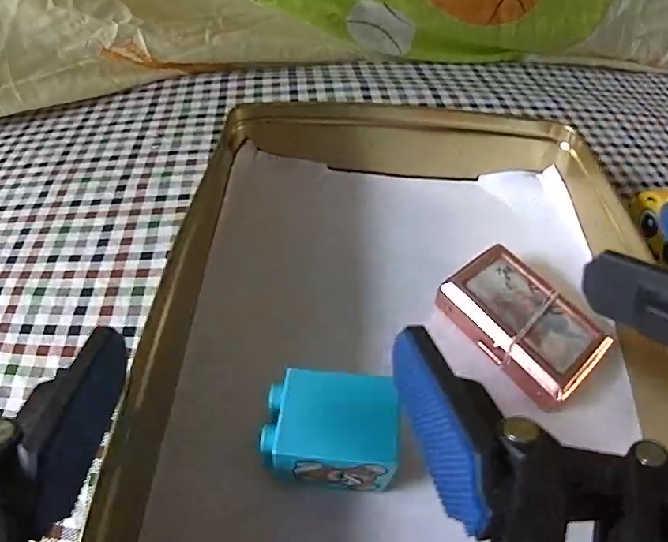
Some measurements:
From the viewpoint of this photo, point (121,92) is 14.2 in away.
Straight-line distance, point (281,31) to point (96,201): 8.0 in.
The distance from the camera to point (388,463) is 5.4 in.
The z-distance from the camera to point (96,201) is 10.5 in.
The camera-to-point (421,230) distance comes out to 9.8 in.
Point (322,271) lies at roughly 8.9 in from the camera.
